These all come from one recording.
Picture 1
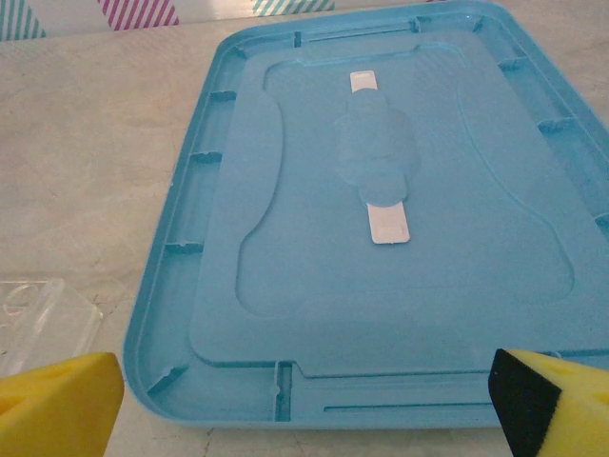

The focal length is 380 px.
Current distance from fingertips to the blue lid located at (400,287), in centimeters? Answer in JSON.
{"answer_cm": 9}

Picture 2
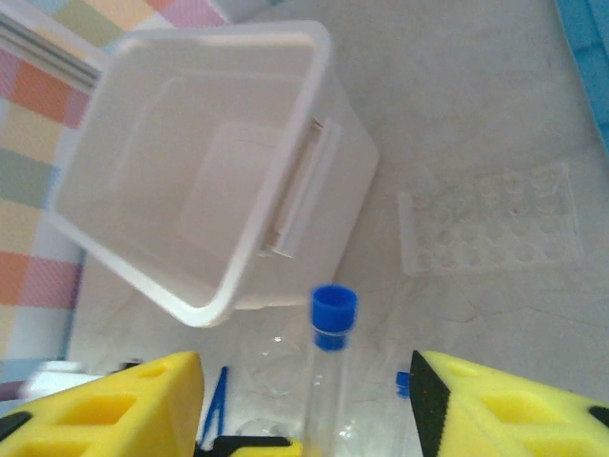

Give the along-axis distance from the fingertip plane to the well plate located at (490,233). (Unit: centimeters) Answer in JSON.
{"answer_cm": 23}

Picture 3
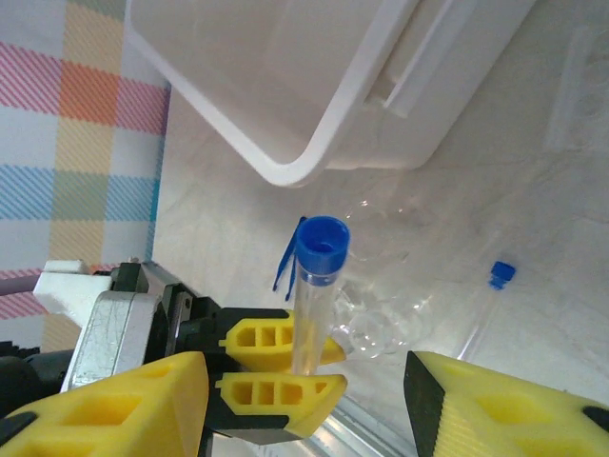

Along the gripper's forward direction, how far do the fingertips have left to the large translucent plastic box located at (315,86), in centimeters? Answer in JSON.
{"answer_cm": 39}

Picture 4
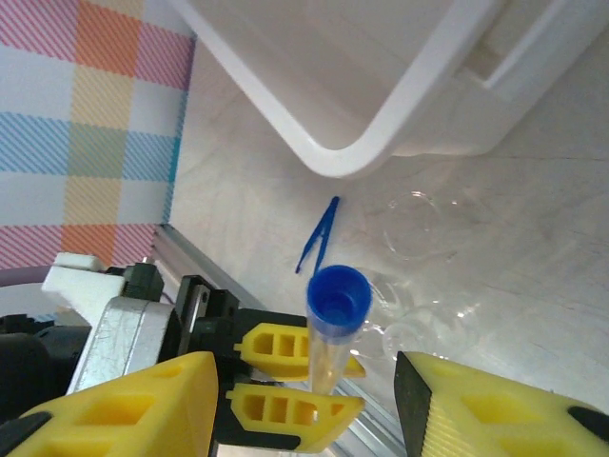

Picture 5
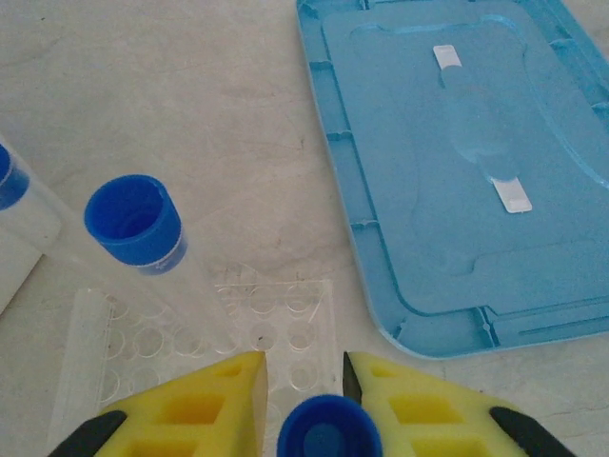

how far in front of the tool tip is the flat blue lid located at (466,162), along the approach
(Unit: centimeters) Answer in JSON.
{"answer_cm": 20}

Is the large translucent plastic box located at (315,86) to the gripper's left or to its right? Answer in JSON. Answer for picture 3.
{"answer": "right"}

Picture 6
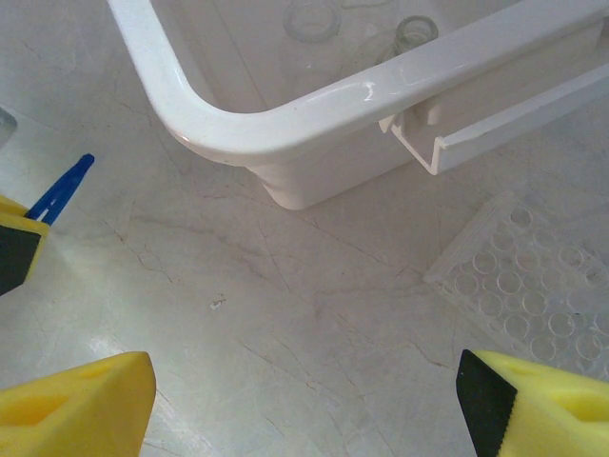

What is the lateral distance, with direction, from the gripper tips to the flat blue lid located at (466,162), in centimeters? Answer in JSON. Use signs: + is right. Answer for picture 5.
{"right_cm": 12}

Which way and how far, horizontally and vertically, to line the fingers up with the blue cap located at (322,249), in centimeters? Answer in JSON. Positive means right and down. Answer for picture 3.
{"right_cm": 0, "down_cm": -2}

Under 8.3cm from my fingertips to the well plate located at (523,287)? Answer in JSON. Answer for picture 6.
{"answer": false}

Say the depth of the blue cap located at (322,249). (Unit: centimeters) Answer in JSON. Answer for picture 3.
{"answer_cm": 11}

